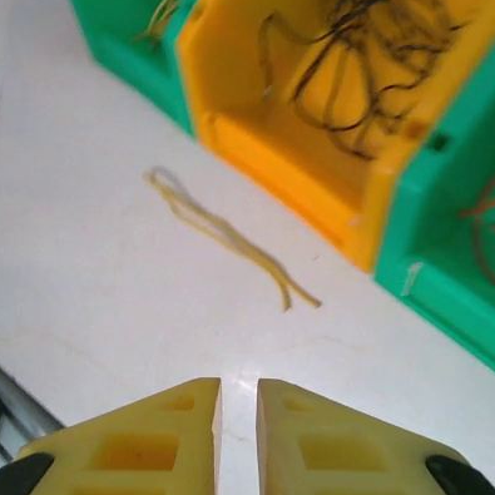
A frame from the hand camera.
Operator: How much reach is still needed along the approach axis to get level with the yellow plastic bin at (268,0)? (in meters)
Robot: About 0.186m
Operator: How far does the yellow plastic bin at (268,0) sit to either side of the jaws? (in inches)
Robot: Right by 0.6in
